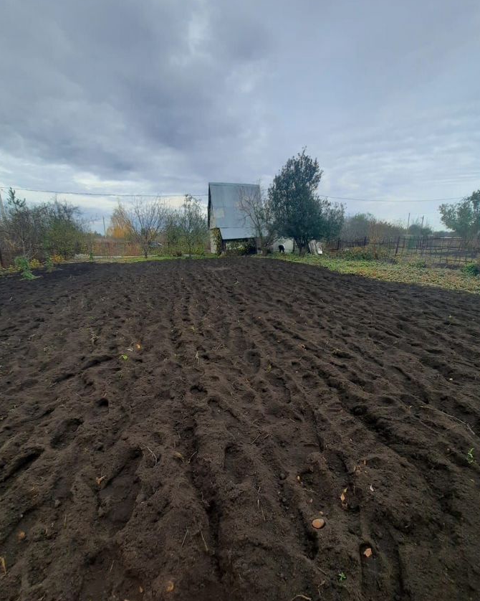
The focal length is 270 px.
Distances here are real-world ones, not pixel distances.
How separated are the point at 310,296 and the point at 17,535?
22.1ft

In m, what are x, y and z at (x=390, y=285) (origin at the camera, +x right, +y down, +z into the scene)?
(5.08, -0.54, 9.02)

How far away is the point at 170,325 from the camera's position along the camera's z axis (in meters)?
5.33

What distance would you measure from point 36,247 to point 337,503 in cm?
2016

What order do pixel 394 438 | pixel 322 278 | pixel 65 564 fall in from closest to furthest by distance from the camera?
pixel 65 564, pixel 394 438, pixel 322 278

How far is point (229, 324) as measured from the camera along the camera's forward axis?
534cm

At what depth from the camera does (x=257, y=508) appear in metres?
1.81

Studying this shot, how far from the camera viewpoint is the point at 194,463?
7.12ft

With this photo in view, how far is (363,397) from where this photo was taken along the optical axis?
290 centimetres

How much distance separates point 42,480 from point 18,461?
0.37m

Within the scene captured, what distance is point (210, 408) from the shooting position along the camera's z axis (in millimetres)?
2845

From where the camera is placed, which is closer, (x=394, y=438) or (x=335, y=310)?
(x=394, y=438)

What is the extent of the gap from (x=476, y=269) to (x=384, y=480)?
13148 millimetres

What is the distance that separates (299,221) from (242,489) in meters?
18.7

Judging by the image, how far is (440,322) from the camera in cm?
518

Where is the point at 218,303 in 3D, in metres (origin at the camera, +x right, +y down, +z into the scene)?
(-0.54, 0.07, 6.94)

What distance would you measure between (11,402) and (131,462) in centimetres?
183

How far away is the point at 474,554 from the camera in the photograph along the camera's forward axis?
1.51m

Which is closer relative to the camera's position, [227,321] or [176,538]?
[176,538]

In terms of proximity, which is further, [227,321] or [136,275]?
[136,275]

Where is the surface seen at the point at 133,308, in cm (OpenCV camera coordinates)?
(-260, 17, 667)

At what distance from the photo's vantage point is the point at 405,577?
1441 millimetres

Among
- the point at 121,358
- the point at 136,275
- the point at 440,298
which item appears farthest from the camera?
the point at 136,275
